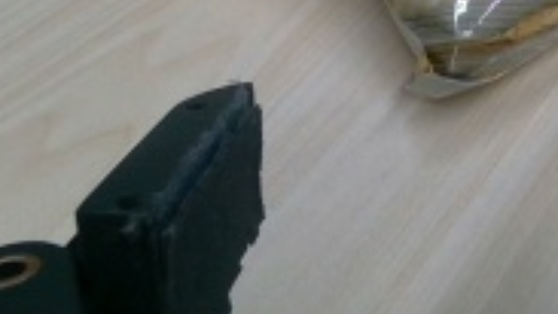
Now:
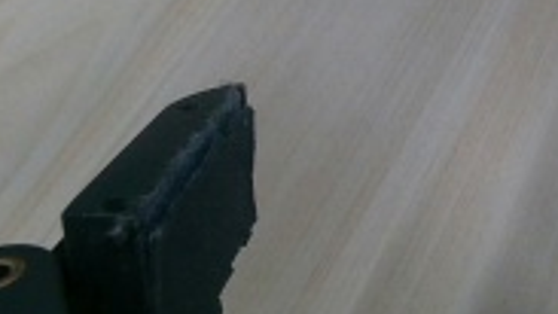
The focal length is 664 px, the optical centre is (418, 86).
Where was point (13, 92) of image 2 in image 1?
[160, 87]
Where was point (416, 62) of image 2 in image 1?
[504, 109]
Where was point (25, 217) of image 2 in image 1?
hidden
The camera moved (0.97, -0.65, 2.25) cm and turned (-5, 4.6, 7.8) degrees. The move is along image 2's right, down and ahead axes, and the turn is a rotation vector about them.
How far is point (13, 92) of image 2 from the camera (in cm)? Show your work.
Same point in image 1: (160, 87)
Lens distortion: small
Corrected for the turn = (160, 87) rotated by (5, -4.6, -7.8) degrees = (95, 68)
Shift in x = 95 - 13 = 82 px
Pixels from centre = 95 - 418 = -323 px
Depth = (focal length · move right - pixels from centre · move ahead) / shift = (664 · 0.97 - (-323) · 2.25) / 82 = (644.08 - (-726.75)) / 82 = 1370.83 / 82 = 16.7 cm
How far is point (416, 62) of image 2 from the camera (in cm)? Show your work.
Same point in image 1: (504, 109)
Lens distortion: small
Corrected for the turn = (504, 109) rotated by (5, -4.6, -7.8) degrees = (449, 43)
Shift in x = 449 - 416 = 33 px
Pixels from centre = 449 - 418 = 31 px
Depth = (focal length · move right - pixels from centre · move ahead) / shift = (664 · 0.97 - 31 · 2.25) / 33 = (644.08 - 69.75) / 33 = 574.33 / 33 = 17.4 cm
